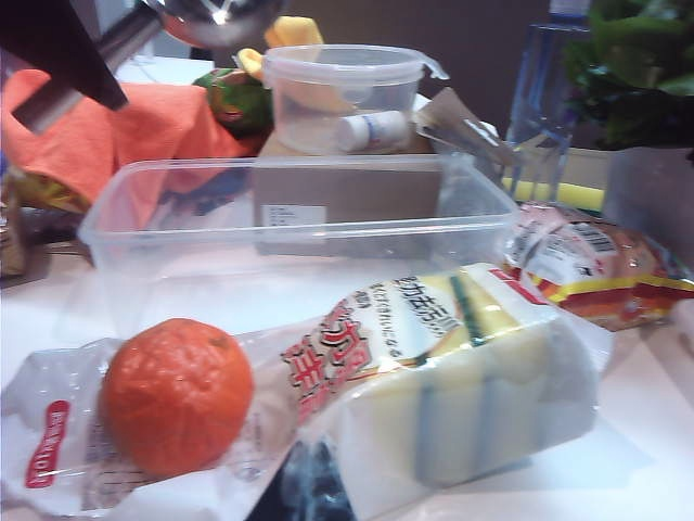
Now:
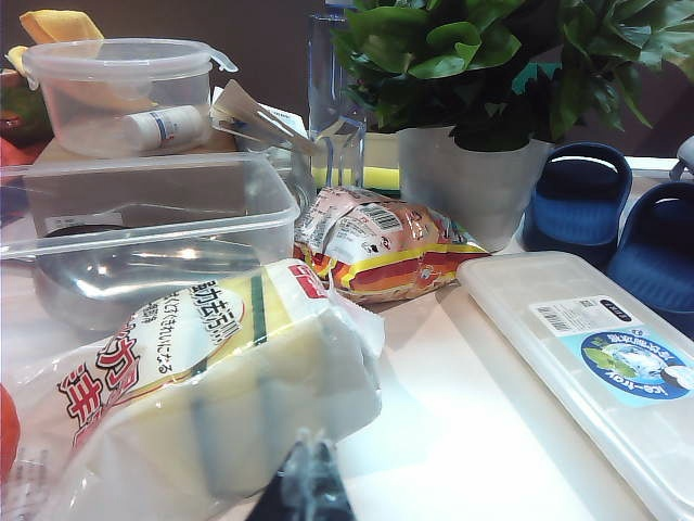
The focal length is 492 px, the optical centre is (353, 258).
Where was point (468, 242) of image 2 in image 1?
[686, 279]
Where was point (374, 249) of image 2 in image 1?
[587, 272]
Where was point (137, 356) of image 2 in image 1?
[363, 338]
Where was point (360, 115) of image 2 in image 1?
[566, 130]
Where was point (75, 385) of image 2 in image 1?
[298, 357]
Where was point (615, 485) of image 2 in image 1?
out of view
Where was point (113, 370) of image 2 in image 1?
[337, 348]
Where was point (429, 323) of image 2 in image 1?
[631, 361]
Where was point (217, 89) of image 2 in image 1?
[419, 96]
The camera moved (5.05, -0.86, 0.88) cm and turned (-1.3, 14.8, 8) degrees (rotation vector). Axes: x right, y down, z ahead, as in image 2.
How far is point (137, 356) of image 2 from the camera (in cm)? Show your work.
Match in image 1: (363, 338)
Lens distortion: small
Corrected for the turn = (363, 338) rotated by (1.3, -14.8, -8) degrees = (245, 335)
Disparity in x = 245 − 137 = 108 px
Pixels from centre = 245 − 353 = -108 px
Depth = (focal length × move right − pixels from centre × move ahead) / disparity = (492 × 5.05 − (-108) × 0.88) / 108 = (2484.6 − (-95.04)) / 108 = 2579.64 / 108 = 23.9 cm
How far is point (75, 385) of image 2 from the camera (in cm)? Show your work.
Match in image 1: (298, 357)
Lens distortion: small
Corrected for the turn = (298, 357) rotated by (1.3, -14.8, -8) degrees = (178, 367)
Disparity in x = 178 − 75 = 103 px
Pixels from centre = 178 − 353 = -175 px
Depth = (focal length × move right − pixels from centre × move ahead) / disparity = (492 × 5.05 − (-175) × 0.88) / 103 = (2484.6 − (-154)) / 103 = 2638.6 / 103 = 25.6 cm
